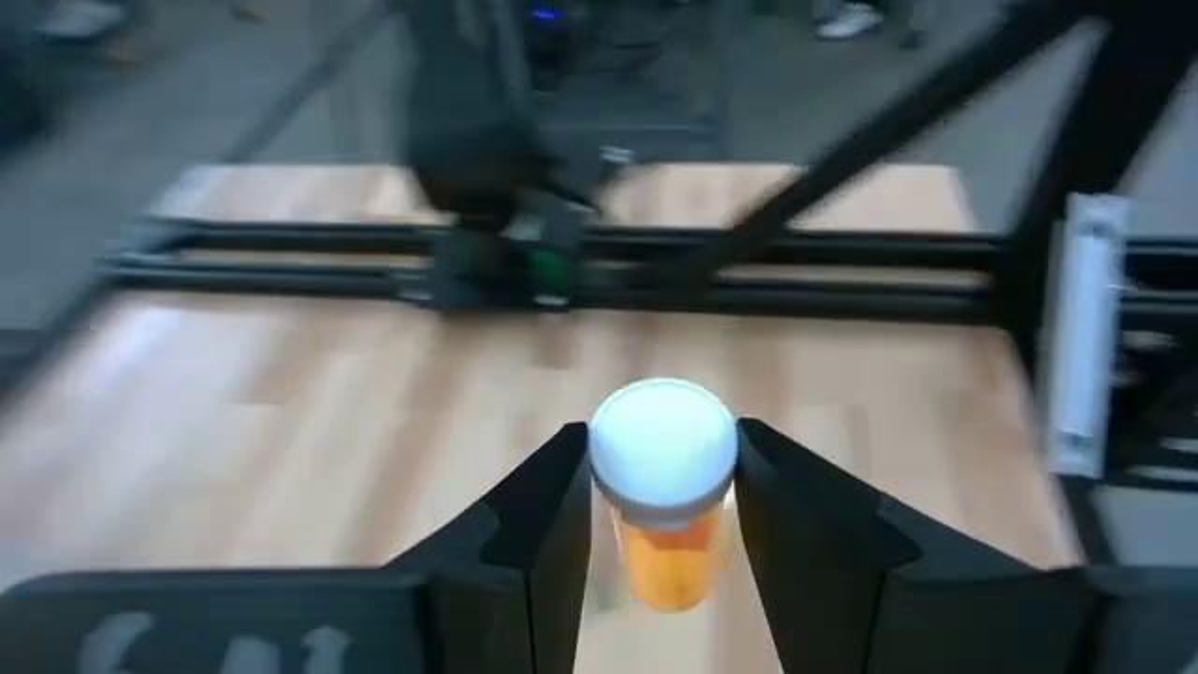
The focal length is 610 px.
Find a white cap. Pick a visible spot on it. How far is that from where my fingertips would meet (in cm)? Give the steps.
Where the fingertips would meet: at (660, 448), depth ≈ 11.0 cm
White cap: at (663, 424), depth ≈ 10.4 cm
Ahead = object depth − fingertip depth = 10.4 − 11.0 = -0.6 cm
Right of the fingertips ≈ 0.0 cm
Down from the fingertips ≈ -0.5 cm
Distance = √(ahead² + right² + down²) = √((-0.6)² + 0.0² + (-0.5)²) = 0.8 cm
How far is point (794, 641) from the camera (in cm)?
8.0
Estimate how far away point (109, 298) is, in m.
0.535
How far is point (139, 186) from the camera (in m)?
2.404
